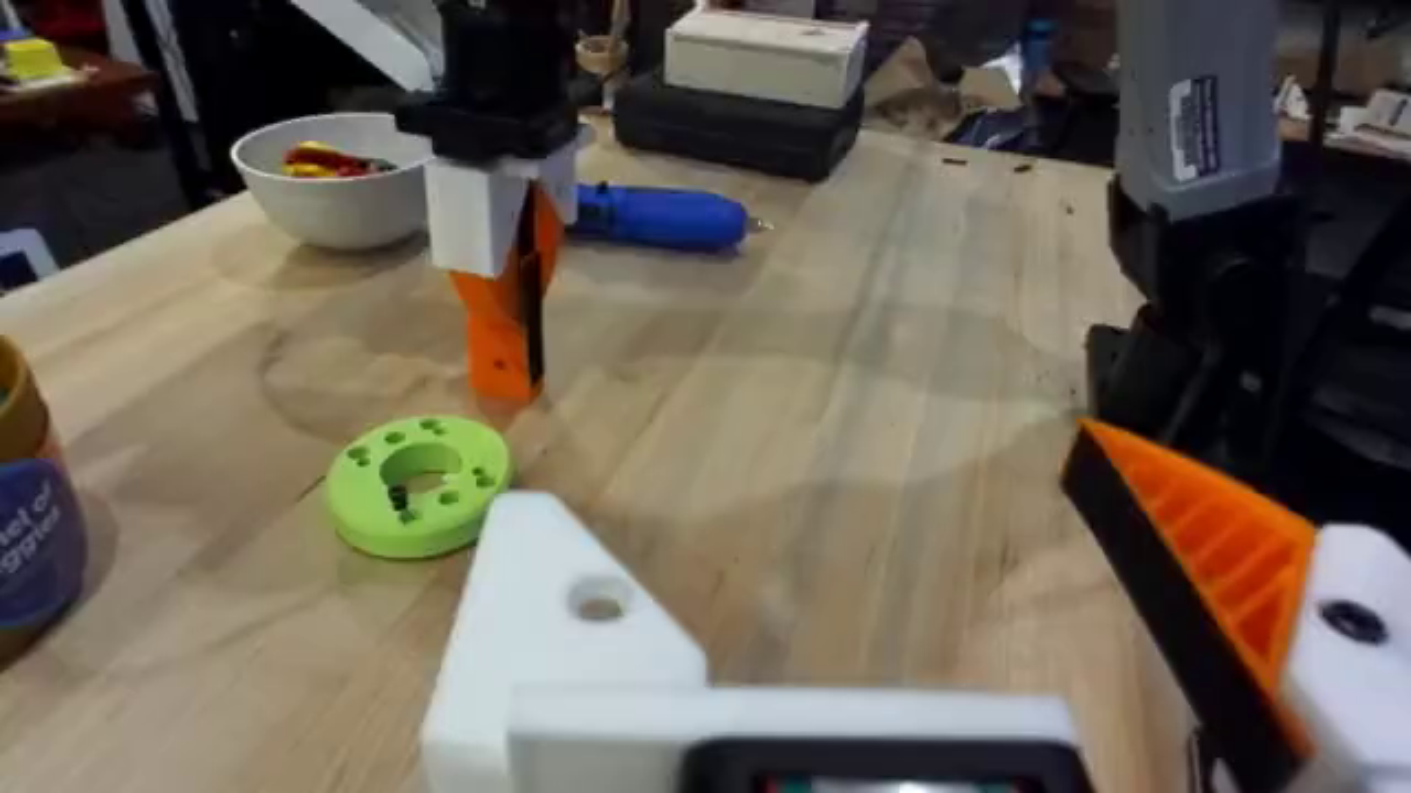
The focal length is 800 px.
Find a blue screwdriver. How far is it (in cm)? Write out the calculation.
Pixel: (644, 216)
Edge pixels: (666, 246), (670, 189)
Size in pixels = sqrt((670 - 666)^2 + (246 - 189)^2) = 57 px
Real size ≈ 4.4 cm
Distance from the camera = focal length * real size / size in pixels = 800 * 4.4 / 57 = 61.8 cm
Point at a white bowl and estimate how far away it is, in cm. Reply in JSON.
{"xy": [356, 212], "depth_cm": 56.8}
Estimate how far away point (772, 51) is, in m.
0.78
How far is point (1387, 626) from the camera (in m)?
0.14
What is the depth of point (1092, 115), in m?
1.79
